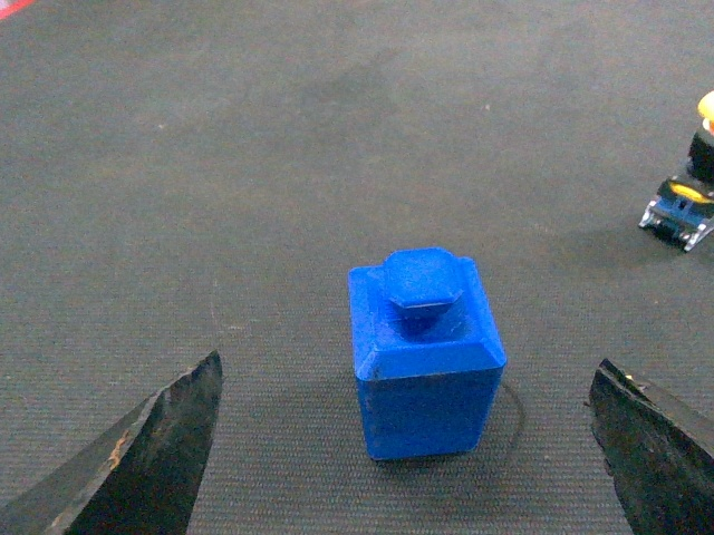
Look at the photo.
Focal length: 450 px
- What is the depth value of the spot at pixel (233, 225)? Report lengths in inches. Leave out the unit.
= 11.8
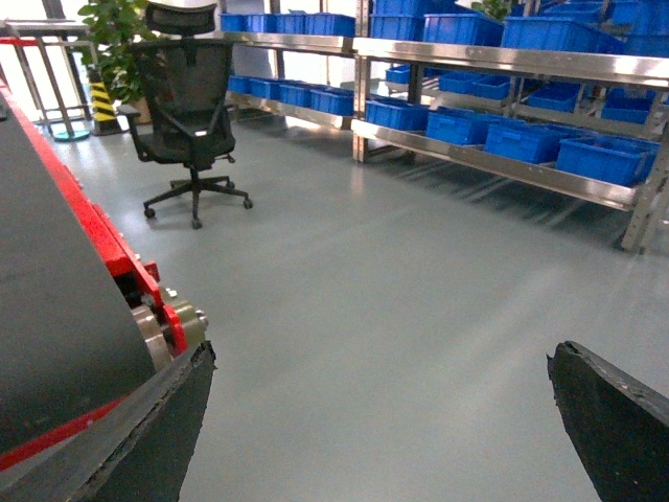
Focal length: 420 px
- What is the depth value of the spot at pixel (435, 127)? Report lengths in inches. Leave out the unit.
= 105.8
